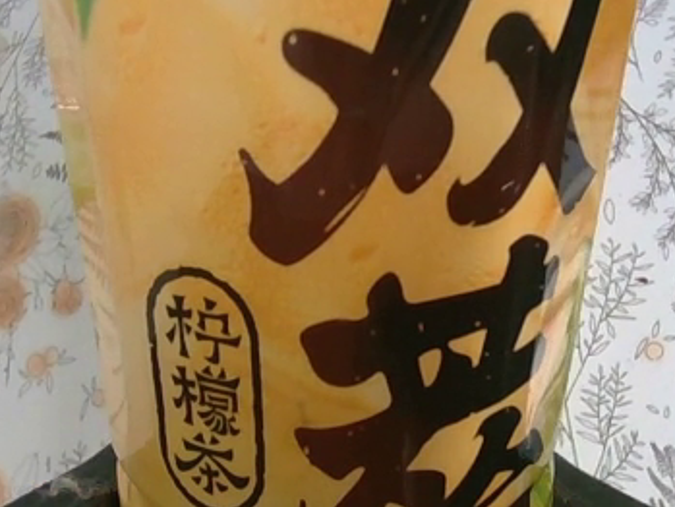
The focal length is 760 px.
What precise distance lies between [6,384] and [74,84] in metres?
0.371

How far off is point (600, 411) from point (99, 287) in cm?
28.6

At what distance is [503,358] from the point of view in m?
0.069

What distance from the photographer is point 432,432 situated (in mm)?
68

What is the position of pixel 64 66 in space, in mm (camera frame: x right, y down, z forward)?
(-23, -16, 66)

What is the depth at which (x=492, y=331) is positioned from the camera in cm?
6.7

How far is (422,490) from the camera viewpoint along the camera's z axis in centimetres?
7.0

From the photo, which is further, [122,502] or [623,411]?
[623,411]

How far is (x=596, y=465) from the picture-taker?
312mm

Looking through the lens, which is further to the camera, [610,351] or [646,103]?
[646,103]

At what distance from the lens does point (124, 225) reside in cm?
6.6

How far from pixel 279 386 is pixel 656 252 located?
0.302 m

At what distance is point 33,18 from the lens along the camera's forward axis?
17.82 inches

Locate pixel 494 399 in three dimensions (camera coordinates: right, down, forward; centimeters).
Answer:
(1.5, 1.4, 7.0)

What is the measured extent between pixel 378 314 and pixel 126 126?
0.025m

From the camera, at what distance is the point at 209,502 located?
0.233 ft

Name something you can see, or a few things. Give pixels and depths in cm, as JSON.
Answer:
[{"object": "bottle", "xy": [356, 248], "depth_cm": 6.0}]

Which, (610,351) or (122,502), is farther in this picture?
(610,351)
